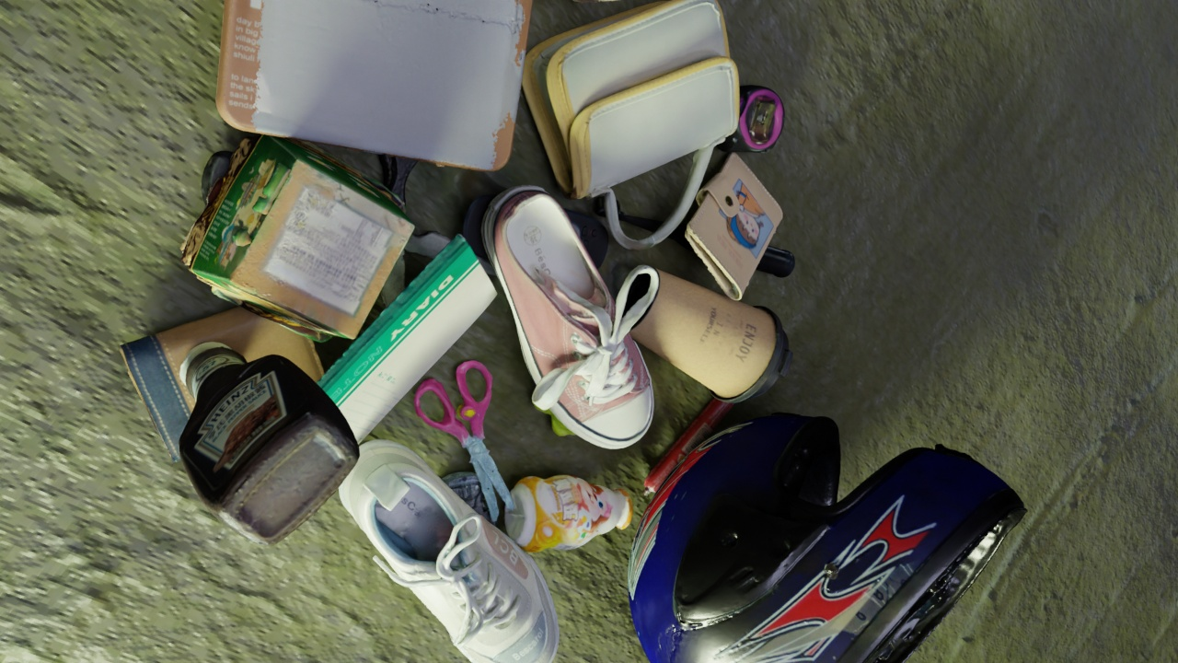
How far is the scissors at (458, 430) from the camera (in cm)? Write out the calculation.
Edge pixels: (424, 381), (513, 507)
Physical size across the line of sight ≈ 12.4 cm
Apparent size = √((513 − 424)² + (507 − 381)²) = 154 px
Focal length ≈ 840 px
Depth = focal length × physical size / apparent size = 840 × 12.4 / 154 = 67.6 cm
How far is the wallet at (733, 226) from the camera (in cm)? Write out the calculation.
Edge pixels: (734, 153), (738, 300)
Physical size across the line of sight ≈ 12.7 cm
Apparent size = √((738 − 734)² + (300 − 153)²) = 147 px
Depth = focal length × physical size / apparent size = 840 × 12.7 / 147 = 72.6 cm
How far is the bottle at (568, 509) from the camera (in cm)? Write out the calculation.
Edge pixels: (504, 516), (632, 509)
Physical size across the line of sight ≈ 10.9 cm
Apparent size = √((632 − 504)² + (516 − 509)²) = 128 px
Depth = focal length × physical size / apparent size = 840 × 10.9 / 128 = 71.5 cm
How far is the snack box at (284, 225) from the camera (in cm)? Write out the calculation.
Edge pixels: (204, 172), (394, 267)
Physical size across the line of sight ≈ 13.0 cm
Apparent size = √((394 − 204)² + (267 − 172)²) = 212 px
Depth = focal length × physical size / apparent size = 840 × 13.0 / 212 = 51.5 cm
